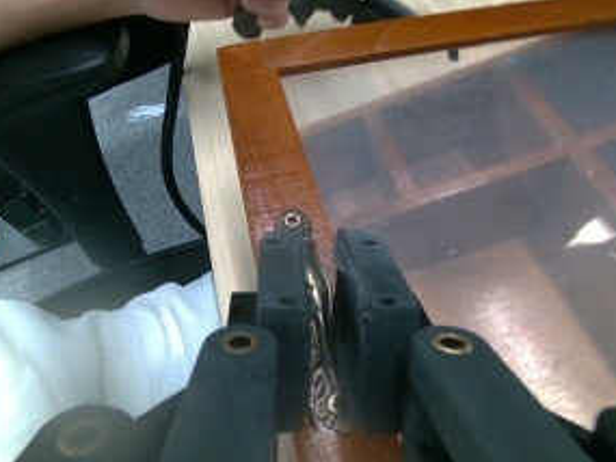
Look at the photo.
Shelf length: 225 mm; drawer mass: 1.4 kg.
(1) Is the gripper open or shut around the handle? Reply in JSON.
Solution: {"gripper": "open"}
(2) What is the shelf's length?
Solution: The shelf is 225 mm long.
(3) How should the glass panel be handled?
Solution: Gently, without pressing on the pane.
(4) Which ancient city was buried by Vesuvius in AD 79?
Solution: Pompeii was buried by the eruption of Vesuvius in AD 79.
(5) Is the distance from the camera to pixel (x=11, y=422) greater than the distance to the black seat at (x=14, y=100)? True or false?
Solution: false
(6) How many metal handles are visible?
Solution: There is one metal handle.
